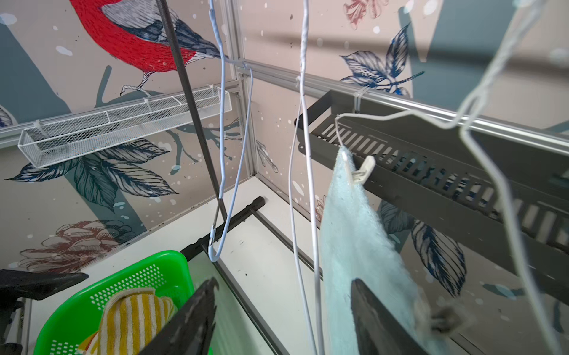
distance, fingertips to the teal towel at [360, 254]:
17 cm
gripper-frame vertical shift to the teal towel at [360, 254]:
10 cm down
